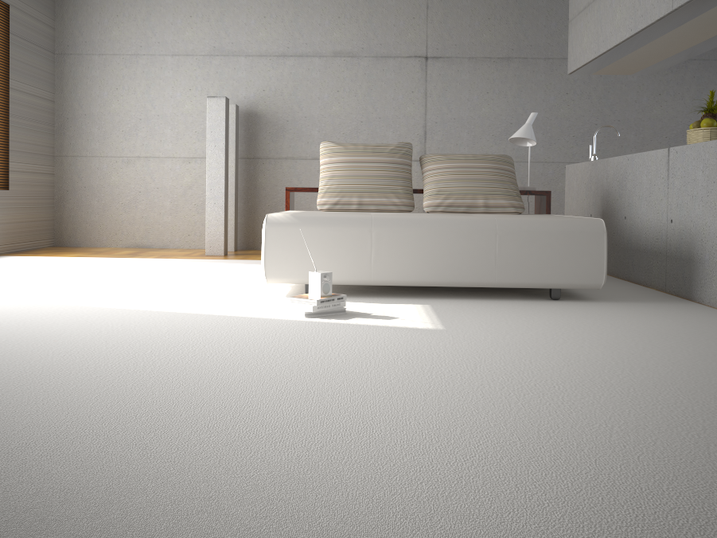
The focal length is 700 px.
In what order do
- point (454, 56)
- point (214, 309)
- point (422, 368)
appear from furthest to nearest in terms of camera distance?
point (454, 56)
point (214, 309)
point (422, 368)

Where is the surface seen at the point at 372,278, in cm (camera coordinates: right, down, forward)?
(9, 5, 441)

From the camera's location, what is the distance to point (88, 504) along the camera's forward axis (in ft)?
4.75

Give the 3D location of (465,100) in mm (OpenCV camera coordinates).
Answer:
(1269, -1987, 8207)

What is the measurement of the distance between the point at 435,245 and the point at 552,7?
505 centimetres

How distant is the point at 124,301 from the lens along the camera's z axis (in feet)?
13.6

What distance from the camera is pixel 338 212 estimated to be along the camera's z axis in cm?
548

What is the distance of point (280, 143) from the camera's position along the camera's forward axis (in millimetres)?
8276

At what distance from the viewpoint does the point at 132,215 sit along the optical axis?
329 inches

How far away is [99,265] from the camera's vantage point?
246 inches

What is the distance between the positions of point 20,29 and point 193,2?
195cm

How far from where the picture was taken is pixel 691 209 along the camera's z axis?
15.0 feet

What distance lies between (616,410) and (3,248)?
22.2 ft

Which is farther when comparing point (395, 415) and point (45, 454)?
point (395, 415)

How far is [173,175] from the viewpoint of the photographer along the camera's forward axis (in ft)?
27.3

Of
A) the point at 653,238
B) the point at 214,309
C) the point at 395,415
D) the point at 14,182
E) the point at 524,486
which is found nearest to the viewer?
the point at 524,486

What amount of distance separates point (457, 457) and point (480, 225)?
9.11ft

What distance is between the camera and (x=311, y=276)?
3796mm

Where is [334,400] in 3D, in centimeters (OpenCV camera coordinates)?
(-7, 40, 220)

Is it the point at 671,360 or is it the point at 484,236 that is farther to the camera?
the point at 484,236

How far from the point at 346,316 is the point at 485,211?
7.15ft

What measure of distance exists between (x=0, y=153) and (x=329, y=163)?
12.4 feet

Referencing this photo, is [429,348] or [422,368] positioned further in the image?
[429,348]
